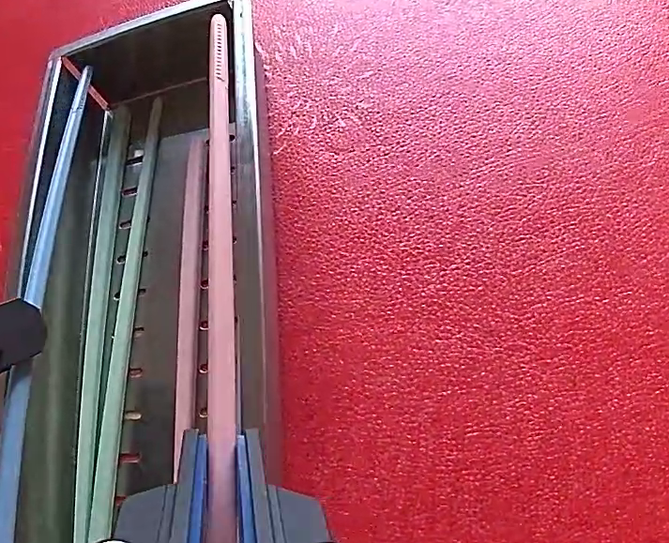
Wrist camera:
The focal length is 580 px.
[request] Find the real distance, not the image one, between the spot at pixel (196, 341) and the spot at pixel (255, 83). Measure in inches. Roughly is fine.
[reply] 4 in
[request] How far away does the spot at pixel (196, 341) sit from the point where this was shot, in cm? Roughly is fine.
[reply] 20 cm
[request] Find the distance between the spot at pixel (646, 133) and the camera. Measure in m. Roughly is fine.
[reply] 0.20 m
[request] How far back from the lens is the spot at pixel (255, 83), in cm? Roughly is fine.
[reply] 20 cm
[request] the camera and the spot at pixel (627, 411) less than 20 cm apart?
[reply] Yes
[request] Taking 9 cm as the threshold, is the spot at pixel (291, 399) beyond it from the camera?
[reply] Yes
